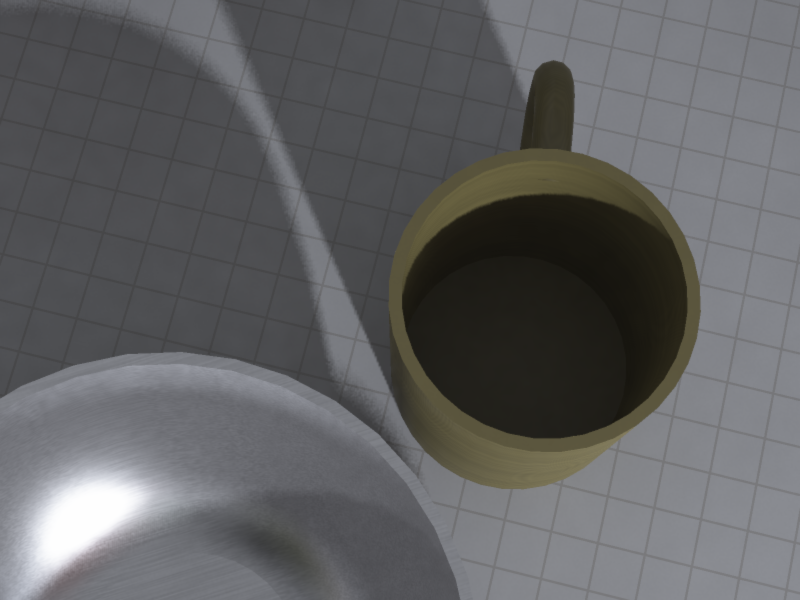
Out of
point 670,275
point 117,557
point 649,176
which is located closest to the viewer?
point 670,275

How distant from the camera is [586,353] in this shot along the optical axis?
0.393 metres

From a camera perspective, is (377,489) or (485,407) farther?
(485,407)

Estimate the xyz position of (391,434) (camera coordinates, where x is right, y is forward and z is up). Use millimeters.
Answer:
(-2, 391, -39)

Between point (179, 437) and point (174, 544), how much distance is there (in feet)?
0.112

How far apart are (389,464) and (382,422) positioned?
0.204ft

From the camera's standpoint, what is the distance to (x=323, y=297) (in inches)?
15.78

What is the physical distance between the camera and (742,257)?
40.4 centimetres

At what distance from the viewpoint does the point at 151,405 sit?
356 mm

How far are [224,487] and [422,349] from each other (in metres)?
0.069

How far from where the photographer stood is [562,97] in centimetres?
33.2

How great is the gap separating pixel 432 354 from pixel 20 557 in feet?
0.420

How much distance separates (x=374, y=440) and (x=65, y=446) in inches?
3.44

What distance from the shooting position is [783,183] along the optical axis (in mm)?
409

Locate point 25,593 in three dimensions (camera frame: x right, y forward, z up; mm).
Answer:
(-103, 370, -81)

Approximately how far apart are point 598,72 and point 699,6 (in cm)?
3.9

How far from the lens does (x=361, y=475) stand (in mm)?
350

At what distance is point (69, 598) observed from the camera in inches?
14.77

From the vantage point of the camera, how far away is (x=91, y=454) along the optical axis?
365 mm

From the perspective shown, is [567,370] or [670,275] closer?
[670,275]

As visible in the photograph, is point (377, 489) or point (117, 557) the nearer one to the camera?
point (377, 489)

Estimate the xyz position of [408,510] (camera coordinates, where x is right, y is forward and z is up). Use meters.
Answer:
(0.002, 0.340, -0.053)

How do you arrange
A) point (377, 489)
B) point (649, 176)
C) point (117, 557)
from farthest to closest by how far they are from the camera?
point (649, 176) → point (117, 557) → point (377, 489)
